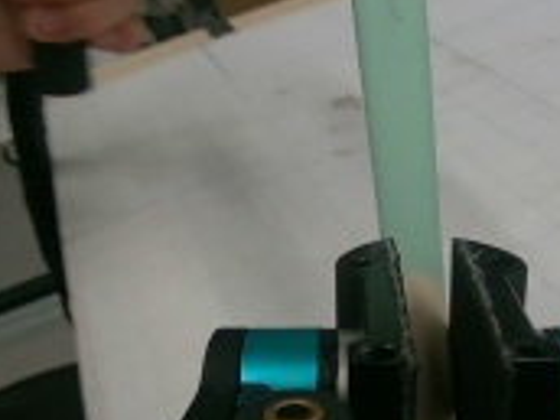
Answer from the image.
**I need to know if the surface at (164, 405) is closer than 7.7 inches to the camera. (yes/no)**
no

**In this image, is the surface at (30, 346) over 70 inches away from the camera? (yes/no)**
no

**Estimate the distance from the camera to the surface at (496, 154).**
approx. 12.9 inches

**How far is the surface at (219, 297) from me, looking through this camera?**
approx. 11.6 inches

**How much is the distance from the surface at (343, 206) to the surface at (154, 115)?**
approx. 7.4 inches

